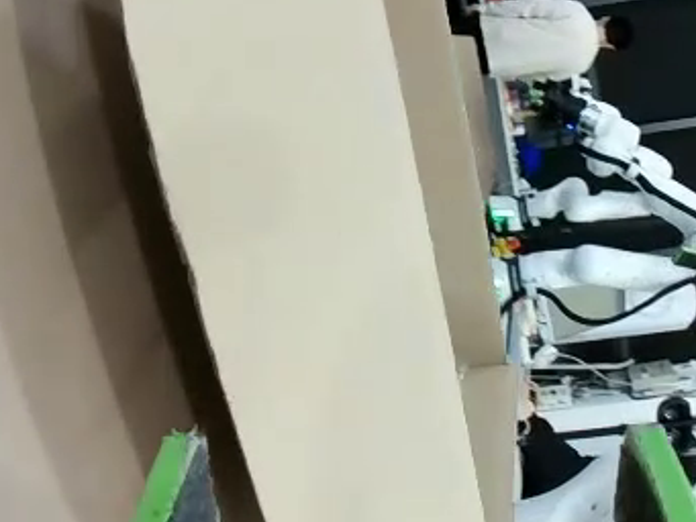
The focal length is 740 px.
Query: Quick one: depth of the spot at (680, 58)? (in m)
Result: approx. 4.447 meters
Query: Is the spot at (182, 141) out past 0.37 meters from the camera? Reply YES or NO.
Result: NO
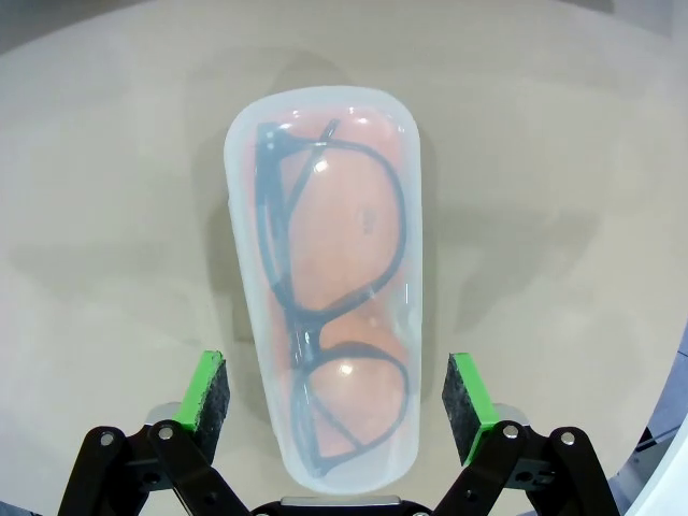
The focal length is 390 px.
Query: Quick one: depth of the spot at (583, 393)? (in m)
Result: approx. 0.195 meters
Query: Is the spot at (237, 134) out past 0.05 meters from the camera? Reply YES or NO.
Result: YES
